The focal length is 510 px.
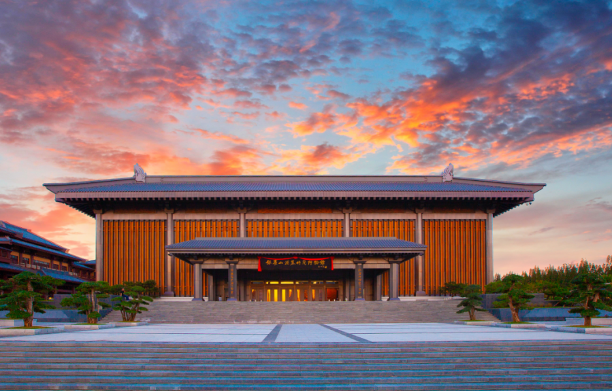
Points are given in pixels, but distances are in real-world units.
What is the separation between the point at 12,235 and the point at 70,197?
66.0 ft

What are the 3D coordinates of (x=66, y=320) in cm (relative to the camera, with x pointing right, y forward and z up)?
(-1223, 2597, -640)

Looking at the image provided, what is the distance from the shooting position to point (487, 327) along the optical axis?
66.5ft

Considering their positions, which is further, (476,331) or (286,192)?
(286,192)

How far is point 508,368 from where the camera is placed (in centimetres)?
1104

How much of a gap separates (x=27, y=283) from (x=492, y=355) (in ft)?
51.7

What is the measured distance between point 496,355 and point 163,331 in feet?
36.5

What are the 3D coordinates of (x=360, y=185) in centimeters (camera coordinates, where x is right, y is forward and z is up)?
(427, 4010, 79)

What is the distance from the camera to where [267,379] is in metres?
10.3

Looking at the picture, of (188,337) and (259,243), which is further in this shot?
(259,243)

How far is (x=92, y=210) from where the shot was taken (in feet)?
127

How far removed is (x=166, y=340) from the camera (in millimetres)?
13198

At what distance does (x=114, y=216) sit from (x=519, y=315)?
2770 centimetres

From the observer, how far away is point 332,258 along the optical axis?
32167mm

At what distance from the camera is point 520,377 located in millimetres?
10581

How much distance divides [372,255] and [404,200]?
7305 mm

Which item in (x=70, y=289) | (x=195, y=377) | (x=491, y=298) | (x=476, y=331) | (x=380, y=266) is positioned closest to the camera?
(x=195, y=377)

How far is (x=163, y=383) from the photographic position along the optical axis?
10.3 meters

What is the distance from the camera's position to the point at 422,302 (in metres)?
29.1

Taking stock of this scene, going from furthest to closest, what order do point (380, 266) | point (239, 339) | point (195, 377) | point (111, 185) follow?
point (111, 185)
point (380, 266)
point (239, 339)
point (195, 377)

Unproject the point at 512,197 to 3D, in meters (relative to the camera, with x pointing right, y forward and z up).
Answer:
(14.71, 36.55, -0.15)

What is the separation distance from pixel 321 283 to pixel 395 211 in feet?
25.6

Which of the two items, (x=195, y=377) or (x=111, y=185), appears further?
(x=111, y=185)
